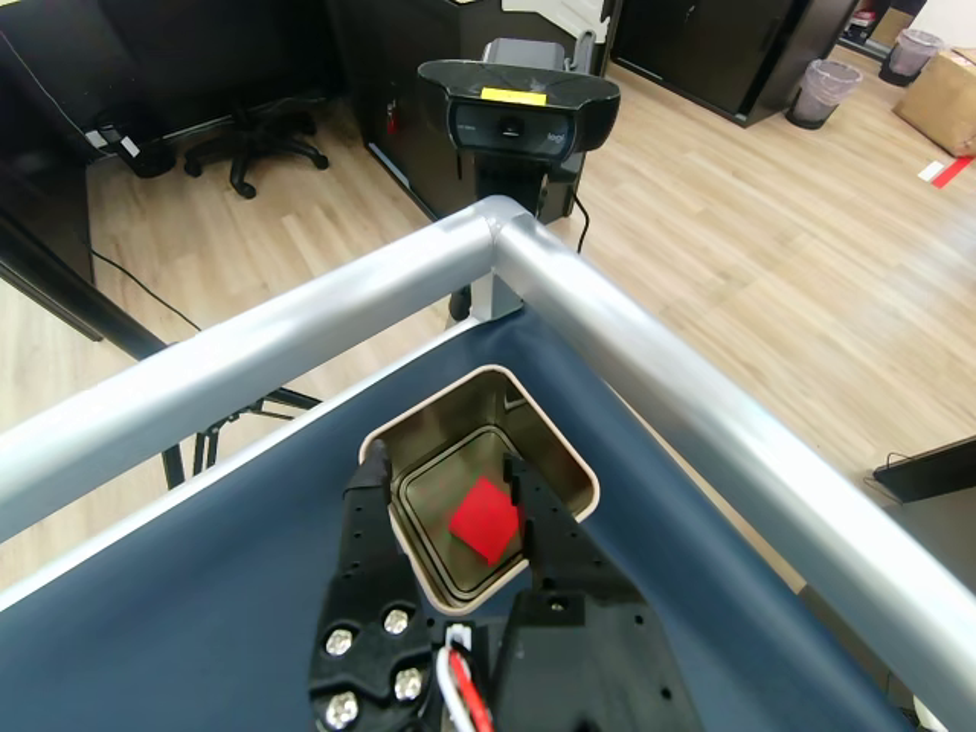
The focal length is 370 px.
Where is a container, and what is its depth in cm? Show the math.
Position in the image: (828, 80)
Endpoints: (804, 78), (836, 106)
Span in the image = √((836 - 804)² + (106 - 78)²) = 43 px
True span ≈ 19.3 cm
Distance from the camera = focal length × true span / span in the image = 370 × 19.3 / 43 = 166.1 cm
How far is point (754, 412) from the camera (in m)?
0.149
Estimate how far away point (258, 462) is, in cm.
24.0
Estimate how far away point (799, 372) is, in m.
1.118
